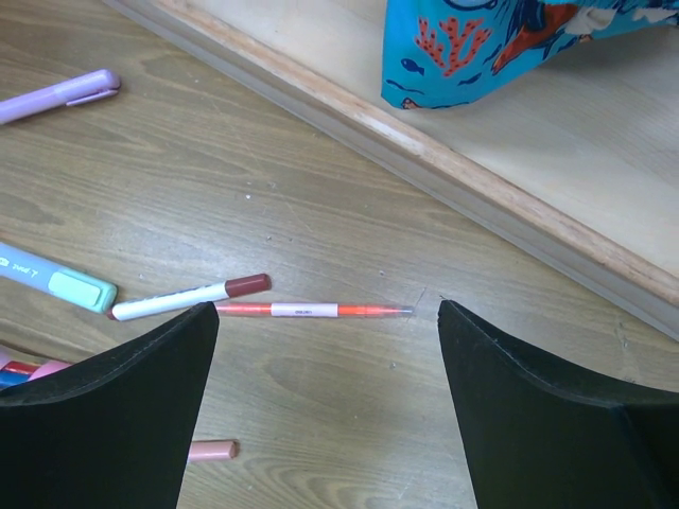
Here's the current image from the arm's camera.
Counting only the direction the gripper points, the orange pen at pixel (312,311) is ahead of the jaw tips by 8.4 cm.
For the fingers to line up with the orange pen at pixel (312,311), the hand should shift 1.5 cm left.
